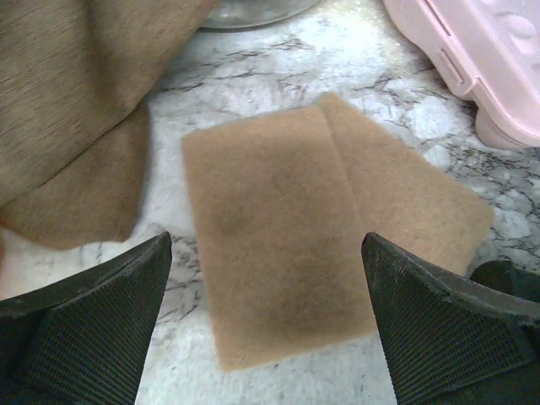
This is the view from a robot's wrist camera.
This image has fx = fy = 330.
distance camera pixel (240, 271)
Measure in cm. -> I'd estimate 19.0 cm.
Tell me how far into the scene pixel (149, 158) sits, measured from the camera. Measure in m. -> About 0.224 m.
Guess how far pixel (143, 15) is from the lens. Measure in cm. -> Depth: 18.4 cm.
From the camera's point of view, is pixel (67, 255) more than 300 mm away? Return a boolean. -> False
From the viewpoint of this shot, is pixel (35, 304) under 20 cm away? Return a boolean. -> True
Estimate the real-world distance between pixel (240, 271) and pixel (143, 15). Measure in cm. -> It's about 15.4 cm.
